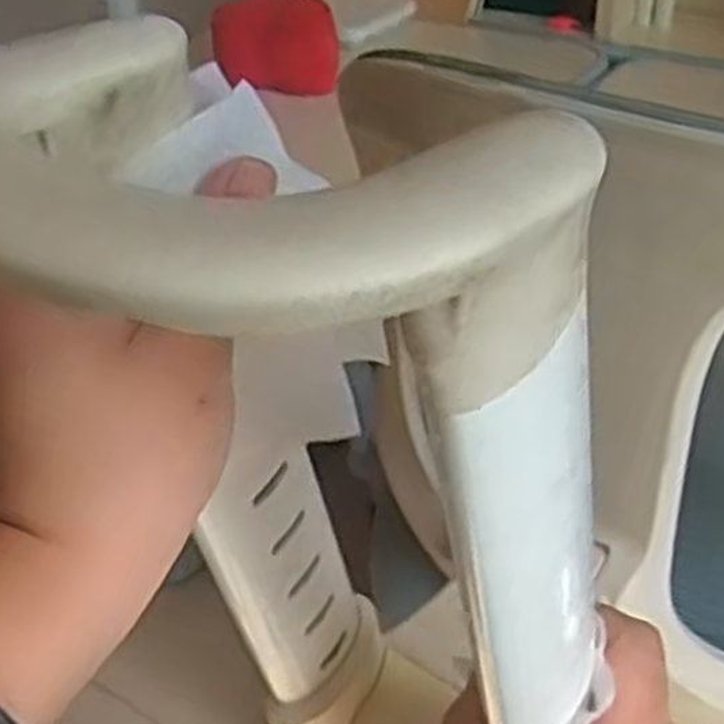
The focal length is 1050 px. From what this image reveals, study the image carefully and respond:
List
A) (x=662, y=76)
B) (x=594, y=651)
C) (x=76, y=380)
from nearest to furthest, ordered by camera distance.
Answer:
(x=76, y=380), (x=594, y=651), (x=662, y=76)

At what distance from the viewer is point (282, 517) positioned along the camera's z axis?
372 mm

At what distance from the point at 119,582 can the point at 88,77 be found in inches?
4.96

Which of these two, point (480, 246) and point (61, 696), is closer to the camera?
point (480, 246)

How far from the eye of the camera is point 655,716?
33.9 centimetres

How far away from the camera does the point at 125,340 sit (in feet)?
0.854

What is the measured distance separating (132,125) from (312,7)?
2.393 feet

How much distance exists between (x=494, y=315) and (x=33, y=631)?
145mm

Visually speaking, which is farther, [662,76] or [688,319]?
[662,76]

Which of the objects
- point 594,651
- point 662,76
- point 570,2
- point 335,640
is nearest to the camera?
point 594,651

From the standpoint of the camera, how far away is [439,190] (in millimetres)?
168

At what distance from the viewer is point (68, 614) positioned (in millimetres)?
259

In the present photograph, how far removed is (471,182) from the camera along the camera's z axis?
6.76 inches

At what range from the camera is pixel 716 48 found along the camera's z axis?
1060 mm

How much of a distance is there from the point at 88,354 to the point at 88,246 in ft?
0.369

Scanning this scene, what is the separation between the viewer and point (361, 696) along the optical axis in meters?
0.470

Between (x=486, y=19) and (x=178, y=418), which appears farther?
(x=486, y=19)

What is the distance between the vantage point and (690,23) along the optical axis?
1060 mm

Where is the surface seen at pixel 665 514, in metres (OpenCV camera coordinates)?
(0.134, 0.067, 0.476)

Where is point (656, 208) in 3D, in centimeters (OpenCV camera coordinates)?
(10.8, -5.6, 38.5)

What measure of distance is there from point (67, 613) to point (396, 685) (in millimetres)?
255

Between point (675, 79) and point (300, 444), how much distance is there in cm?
71.3

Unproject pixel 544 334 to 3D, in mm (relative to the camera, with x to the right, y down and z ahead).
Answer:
(35, -5, 202)
